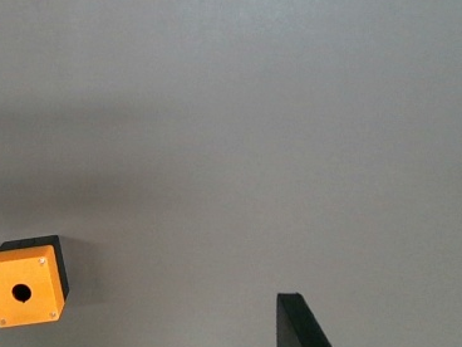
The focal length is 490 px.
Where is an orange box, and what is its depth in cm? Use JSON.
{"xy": [25, 273], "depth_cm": 53.2}
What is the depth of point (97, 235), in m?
0.59
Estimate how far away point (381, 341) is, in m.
0.61
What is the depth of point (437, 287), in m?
0.60
